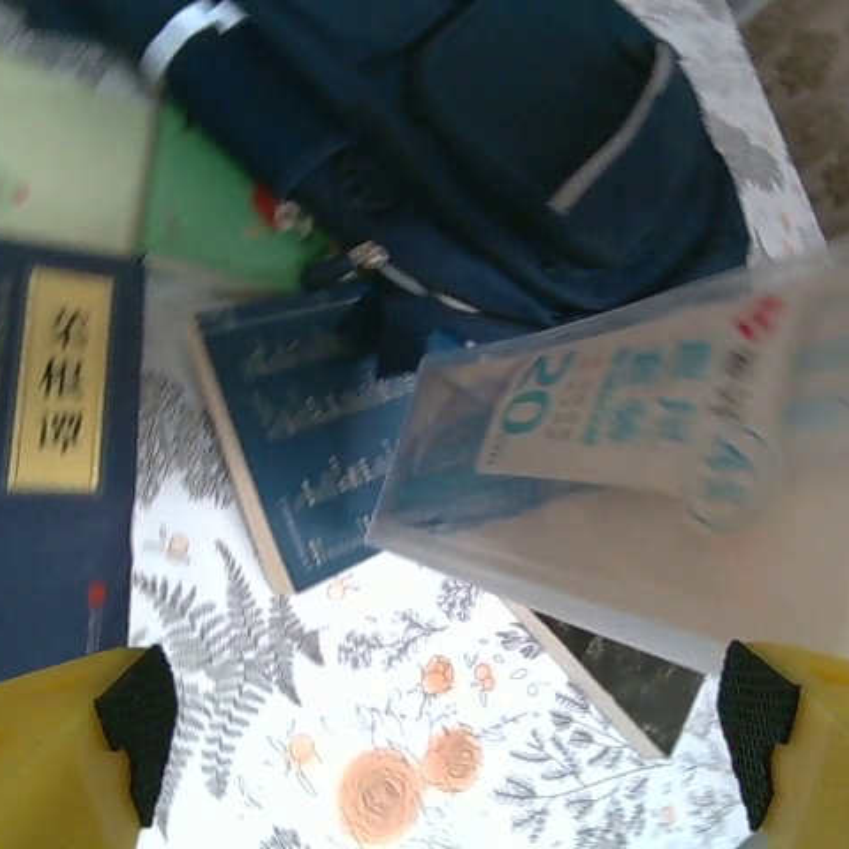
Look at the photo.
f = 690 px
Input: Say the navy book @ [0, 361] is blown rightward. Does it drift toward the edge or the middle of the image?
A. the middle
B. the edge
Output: A.
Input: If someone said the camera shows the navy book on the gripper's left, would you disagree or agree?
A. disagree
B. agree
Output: B.
